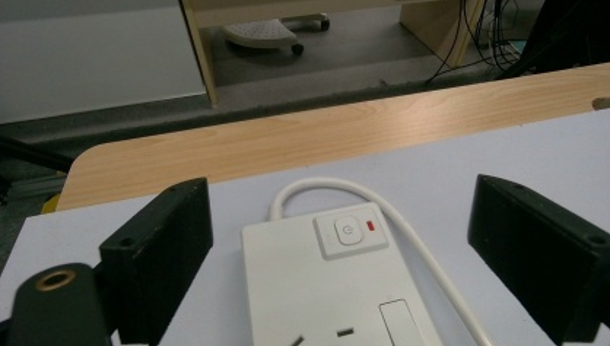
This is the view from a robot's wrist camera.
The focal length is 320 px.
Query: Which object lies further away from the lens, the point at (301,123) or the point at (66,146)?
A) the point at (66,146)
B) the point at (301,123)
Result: A
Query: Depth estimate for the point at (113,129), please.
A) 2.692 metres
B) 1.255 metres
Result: B
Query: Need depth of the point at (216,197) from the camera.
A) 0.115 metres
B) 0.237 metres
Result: B
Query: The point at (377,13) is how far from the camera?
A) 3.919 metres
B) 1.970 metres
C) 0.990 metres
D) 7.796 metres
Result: B
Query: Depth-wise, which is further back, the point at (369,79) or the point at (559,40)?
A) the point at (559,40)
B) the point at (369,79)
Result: B
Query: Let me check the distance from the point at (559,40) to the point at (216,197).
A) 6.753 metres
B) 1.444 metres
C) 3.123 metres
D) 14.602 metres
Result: B
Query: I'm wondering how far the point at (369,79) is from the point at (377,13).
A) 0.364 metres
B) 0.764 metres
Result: B
